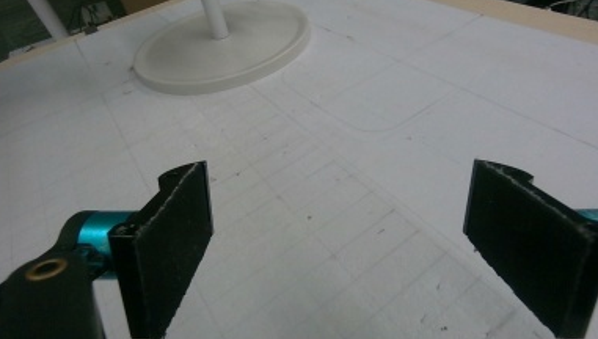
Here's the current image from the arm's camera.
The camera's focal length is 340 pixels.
How far away from the viewer does pixel (x=93, y=198) sit? (in millimeters) Answer in a sentence.
The z-distance from the camera to pixel (x=93, y=198) is 257 millimetres.
Please tell me the depth of pixel (x=160, y=270) as seen from the camera. (in millimeters) Answer in a sentence.
Measured from the camera, pixel (x=160, y=270) is 72 millimetres away.
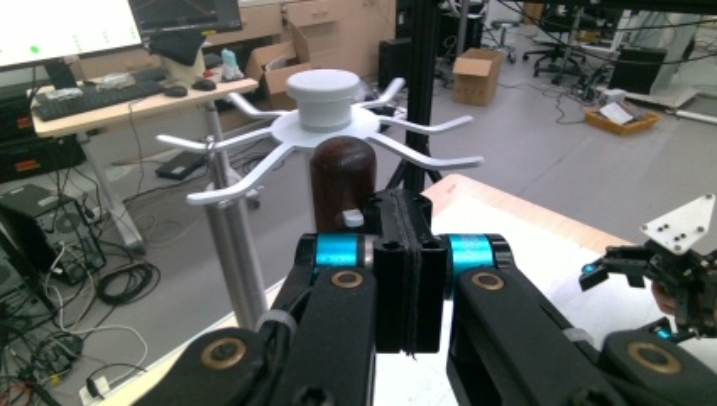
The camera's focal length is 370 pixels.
How far away from the viewer does pixel (x=596, y=31) sit? (in millimeters) Answer in a sentence.
The z-distance from the camera to pixel (x=596, y=31) is 3776 millimetres.
Please tell me the depth of pixel (x=585, y=151) as seen from the camera. (in millimeters) Answer in a sentence.
Measured from the camera, pixel (x=585, y=151) is 2344 millimetres away.
